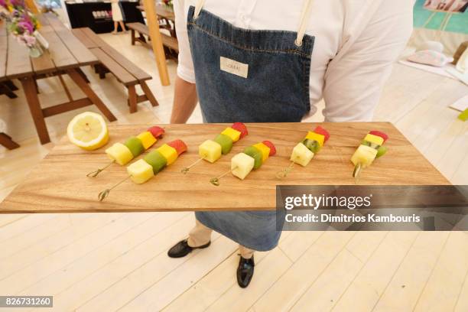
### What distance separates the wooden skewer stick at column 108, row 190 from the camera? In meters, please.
0.372 m.

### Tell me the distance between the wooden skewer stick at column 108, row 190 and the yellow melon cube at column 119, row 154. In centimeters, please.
6.1 cm.

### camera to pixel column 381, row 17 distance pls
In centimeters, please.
35.5 cm.

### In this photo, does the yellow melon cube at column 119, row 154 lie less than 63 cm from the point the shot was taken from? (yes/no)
Yes.

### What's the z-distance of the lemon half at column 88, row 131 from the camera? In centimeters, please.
44.1 cm.

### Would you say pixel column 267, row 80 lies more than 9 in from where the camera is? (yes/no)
Yes.

